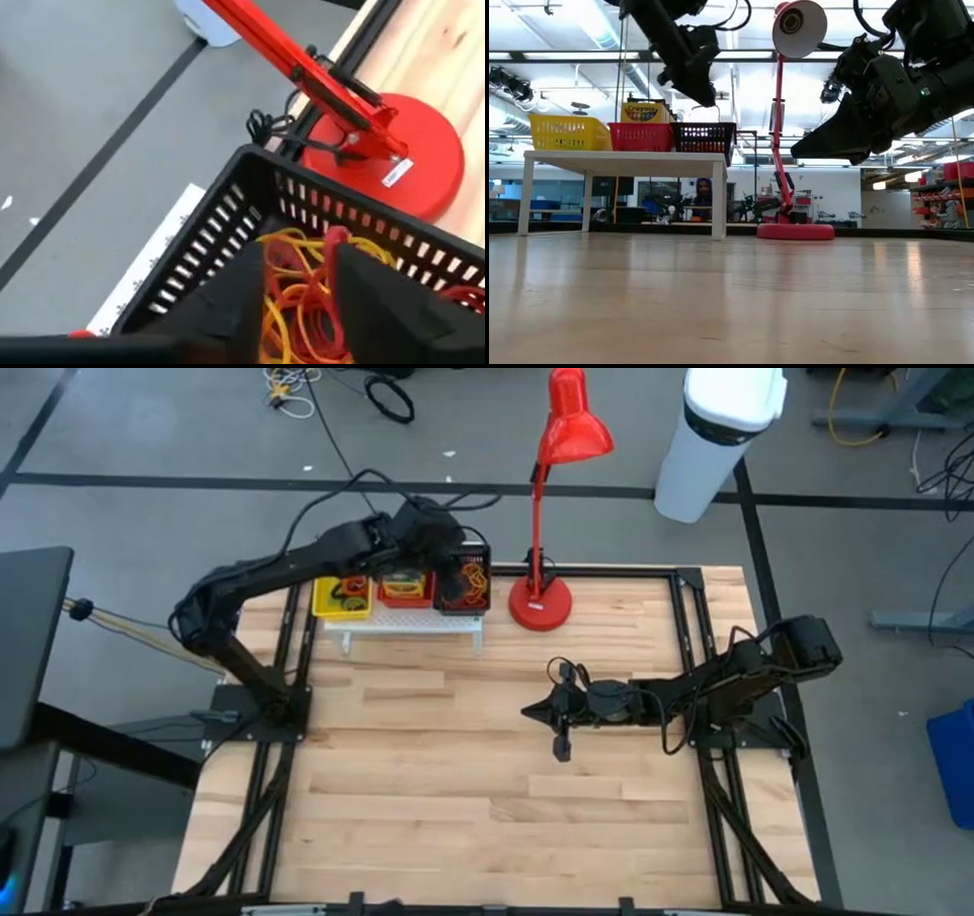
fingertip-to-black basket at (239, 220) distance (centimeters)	10.6
